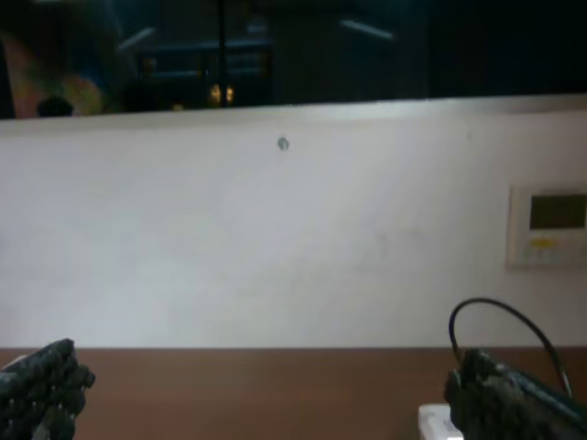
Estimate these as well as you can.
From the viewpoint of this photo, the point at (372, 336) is 66 centimetres away.
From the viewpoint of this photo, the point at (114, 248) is 63 centimetres away.
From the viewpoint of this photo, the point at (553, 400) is 7 centimetres away.
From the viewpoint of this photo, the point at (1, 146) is 61 centimetres away.
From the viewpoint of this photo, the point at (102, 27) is 59 centimetres away.
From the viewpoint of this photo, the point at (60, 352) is 8 centimetres away.
